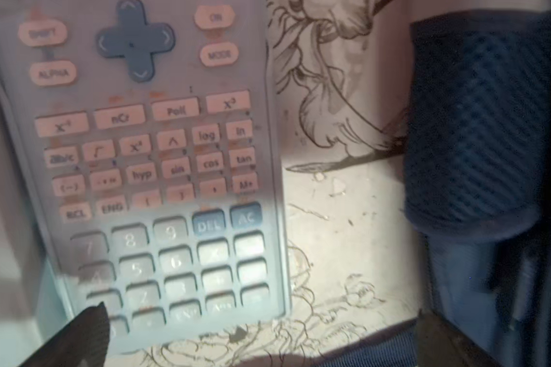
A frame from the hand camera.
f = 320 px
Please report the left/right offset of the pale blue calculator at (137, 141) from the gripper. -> Left: 36mm.
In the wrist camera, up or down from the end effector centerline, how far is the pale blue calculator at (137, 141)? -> Up: 44mm.
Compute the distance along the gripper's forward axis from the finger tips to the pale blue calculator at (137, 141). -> 28mm.
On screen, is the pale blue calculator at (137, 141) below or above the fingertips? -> Above.
